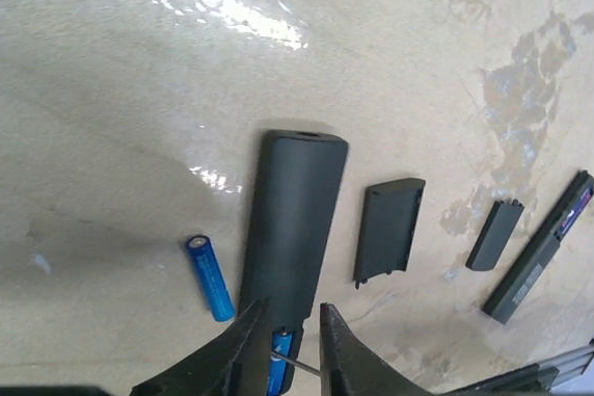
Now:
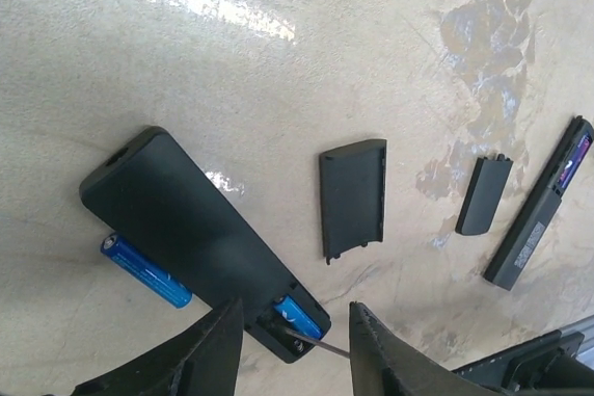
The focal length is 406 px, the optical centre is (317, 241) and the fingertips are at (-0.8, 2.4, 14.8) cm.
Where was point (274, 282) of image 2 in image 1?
[310, 298]
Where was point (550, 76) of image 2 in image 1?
[566, 133]
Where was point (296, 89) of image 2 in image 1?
[357, 129]
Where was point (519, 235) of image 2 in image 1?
[520, 274]
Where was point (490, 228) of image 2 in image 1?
[496, 265]
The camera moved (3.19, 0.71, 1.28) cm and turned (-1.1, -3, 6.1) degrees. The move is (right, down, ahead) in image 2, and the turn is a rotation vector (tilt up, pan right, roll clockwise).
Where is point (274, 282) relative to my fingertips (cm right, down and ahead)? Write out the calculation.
Match in image 1: (310, 298)
Lens distortion: small
Corrected for the turn = (310, 298) rotated by (1.1, 3, -6.1) degrees = (337, 289)
Parallax in x = 337 - 274 = 63 px
Pixels from centre = 337 - 317 = 20 px
Depth = (focal length * move right - pixels from centre * move ahead) / parallax = (406 * 3.19 - 20 * 1.28) / 63 = (1295.14 - 25.6) / 63 = 1269.54 / 63 = 20.2 cm
Right of the camera = (x - centre x) * depth / focal length = (274 - 317) * 20.2 / 406 = -2.1 cm
Down from the camera = (y - centre y) * depth / focal length = (282 - 241) * 20.2 / 406 = 2.0 cm
From the fingertips = (right, down, depth) - fingertips = (-2.1, 2.0, 20.2) - (-0.8, 2.4, 14.8) = (-1.3, -0.4, 5.4) cm
If I closed now, would that point be between the fingertips? no
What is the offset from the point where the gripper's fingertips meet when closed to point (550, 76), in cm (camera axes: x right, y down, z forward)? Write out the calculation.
Match in image 1: (566, 133)
Lens distortion: small
Corrected for the turn = (566, 133) rotated by (1.1, 3, -6.1) degrees = (584, 93)
Parallax in x = 584 - 550 = 34 px
Pixels from centre = 584 - 317 = 267 px
Depth = (focal length * move right - pixels from centre * move ahead) / parallax = (406 * 3.19 - 267 * 1.28) / 34 = (1295.14 - 341.76) / 34 = 953.38 / 34 = 28.0 cm
Right of the camera ~ 16.4 cm
Down from the camera ~ -11.5 cm
From the fingertips = (right, down, depth) - fingertips = (16.4, -11.5, 28.0) - (-0.8, 2.4, 14.8) = (17.2, -13.9, 13.2) cm
If I closed now, would that point be between the fingertips? no
